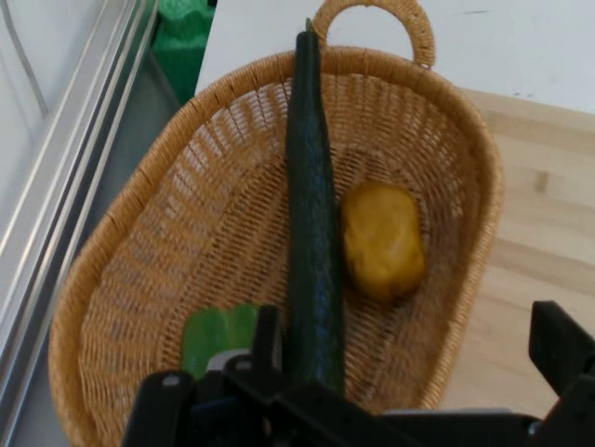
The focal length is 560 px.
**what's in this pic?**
A wrist or gripper camera view of a woven basket holding a long dark green cucumber, a yellow-brown potato-like item and a partly hidden green item, with black gripper parts in front.

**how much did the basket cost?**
Can't tell the price from a photo.

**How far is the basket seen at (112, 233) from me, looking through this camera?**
approx. 41.9 centimeters

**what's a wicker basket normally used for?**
It's used for holding or carrying things like food.

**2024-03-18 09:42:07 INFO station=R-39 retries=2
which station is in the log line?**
The station is R-39.

